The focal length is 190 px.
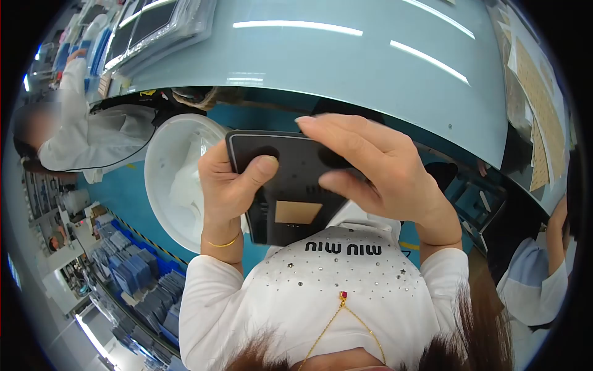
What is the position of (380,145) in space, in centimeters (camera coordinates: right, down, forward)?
(6.4, -3.4, 12.4)

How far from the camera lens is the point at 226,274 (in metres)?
0.273

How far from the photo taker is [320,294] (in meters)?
0.188

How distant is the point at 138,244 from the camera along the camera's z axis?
1.630m

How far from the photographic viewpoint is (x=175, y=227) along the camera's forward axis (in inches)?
27.64

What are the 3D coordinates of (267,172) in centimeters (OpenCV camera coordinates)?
(-2.0, -1.7, 15.5)

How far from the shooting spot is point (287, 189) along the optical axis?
1.024 feet

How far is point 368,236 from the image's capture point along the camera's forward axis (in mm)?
254

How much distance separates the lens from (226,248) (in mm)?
285

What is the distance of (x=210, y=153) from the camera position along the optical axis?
0.500 ft

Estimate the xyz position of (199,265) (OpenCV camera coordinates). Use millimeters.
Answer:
(-148, 115, 261)

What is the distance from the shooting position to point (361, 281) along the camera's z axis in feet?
0.660
